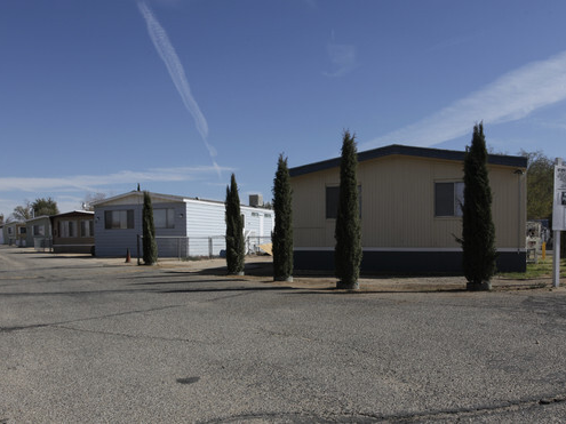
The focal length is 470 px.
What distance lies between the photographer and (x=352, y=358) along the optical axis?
4.84 m

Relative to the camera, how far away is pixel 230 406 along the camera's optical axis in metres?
3.59

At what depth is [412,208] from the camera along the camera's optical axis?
13793 millimetres

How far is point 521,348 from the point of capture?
514cm

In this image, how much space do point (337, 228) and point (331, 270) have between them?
169 inches

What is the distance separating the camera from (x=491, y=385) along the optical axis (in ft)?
13.0

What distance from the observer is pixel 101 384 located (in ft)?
13.5

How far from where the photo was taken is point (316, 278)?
1313cm

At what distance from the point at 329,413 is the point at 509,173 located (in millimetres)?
11370

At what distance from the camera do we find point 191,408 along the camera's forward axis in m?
3.54

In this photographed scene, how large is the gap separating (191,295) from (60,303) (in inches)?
98.9

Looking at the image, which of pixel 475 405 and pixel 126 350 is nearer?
pixel 475 405

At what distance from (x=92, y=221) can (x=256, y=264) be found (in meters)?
17.4

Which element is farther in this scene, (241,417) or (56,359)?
(56,359)

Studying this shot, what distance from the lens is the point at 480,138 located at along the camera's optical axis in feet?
32.9

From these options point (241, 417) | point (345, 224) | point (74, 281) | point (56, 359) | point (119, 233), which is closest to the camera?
point (241, 417)

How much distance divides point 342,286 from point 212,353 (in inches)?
229

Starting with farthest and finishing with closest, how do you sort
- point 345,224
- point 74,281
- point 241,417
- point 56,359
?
point 74,281
point 345,224
point 56,359
point 241,417

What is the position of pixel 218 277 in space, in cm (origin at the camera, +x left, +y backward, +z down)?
(189, -1385, 192)

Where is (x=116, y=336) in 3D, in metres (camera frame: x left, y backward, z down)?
(2.14, -6.00, 1.60)

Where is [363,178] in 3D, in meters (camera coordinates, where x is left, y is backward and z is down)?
(-2.42, -14.42, -1.00)

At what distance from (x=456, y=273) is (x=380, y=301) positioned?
17.9 feet
